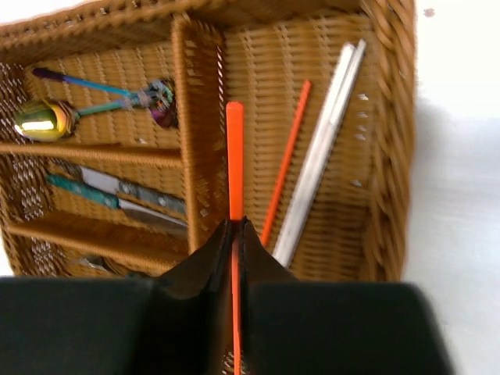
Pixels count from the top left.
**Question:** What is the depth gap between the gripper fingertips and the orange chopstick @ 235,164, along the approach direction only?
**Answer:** About 0.8 cm, forward only.

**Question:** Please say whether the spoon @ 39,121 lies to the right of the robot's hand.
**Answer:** No.

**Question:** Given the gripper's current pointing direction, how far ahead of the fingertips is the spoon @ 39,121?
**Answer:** Estimated 16.0 cm.

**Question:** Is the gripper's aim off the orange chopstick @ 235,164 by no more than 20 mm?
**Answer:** No.

